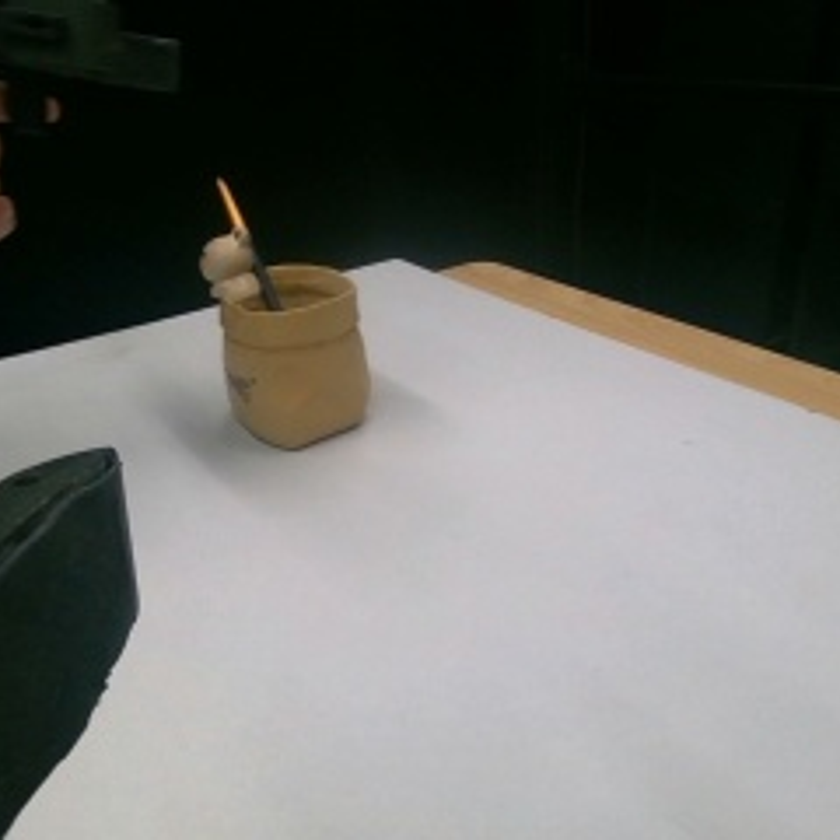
How much is the width of the tan cup? Answer: 7.2 cm
